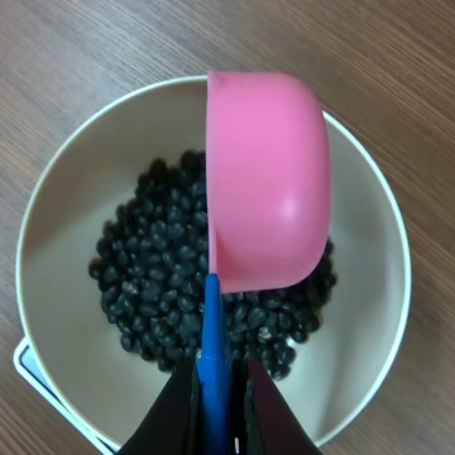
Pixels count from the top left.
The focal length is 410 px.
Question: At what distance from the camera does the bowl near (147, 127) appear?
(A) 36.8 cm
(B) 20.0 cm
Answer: B

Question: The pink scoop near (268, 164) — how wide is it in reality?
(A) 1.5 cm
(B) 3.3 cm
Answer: B

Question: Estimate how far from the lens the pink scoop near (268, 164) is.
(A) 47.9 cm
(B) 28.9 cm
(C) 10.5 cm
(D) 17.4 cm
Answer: C

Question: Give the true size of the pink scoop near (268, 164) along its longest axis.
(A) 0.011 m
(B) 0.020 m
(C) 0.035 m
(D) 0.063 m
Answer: D

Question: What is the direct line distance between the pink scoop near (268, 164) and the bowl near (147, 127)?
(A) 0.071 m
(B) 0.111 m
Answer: B

